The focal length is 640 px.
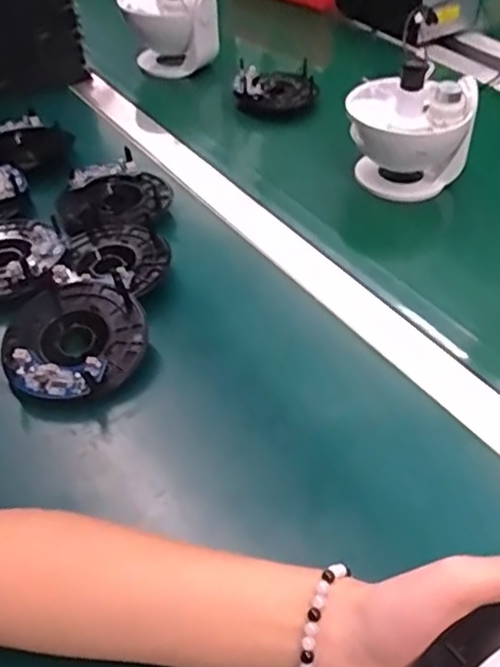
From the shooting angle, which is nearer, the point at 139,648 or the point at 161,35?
the point at 139,648

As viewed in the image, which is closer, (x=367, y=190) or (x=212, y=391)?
(x=212, y=391)

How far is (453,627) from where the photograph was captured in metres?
0.230

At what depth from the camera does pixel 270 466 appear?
0.432 metres

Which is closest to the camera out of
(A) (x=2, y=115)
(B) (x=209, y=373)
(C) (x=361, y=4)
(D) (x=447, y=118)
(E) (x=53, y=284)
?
(B) (x=209, y=373)

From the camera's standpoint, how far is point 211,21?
31.70 inches

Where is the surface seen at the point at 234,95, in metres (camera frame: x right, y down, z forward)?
(-0.017, -0.280, 0.798)

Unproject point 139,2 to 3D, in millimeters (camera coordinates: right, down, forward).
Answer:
(-127, -382, 804)

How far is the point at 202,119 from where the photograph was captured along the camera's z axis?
2.872ft

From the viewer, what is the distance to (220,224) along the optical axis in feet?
1.948

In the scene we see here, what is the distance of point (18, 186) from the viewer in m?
0.623

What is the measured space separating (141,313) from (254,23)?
0.799 metres

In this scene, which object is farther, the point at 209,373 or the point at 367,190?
the point at 367,190

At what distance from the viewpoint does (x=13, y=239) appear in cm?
57.1

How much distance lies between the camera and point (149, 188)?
619mm

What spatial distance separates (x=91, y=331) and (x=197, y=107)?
19.52 inches

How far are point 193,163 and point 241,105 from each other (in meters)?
0.249

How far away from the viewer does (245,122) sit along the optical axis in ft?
2.558

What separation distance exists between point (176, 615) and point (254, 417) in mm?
192

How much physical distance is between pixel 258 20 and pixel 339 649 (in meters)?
1.065

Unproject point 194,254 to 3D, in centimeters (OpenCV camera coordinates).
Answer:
(-4.7, -6.7, 57.2)

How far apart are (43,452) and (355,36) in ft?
2.561

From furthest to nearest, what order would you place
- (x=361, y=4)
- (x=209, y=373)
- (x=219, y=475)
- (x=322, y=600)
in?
(x=361, y=4) > (x=209, y=373) > (x=219, y=475) > (x=322, y=600)
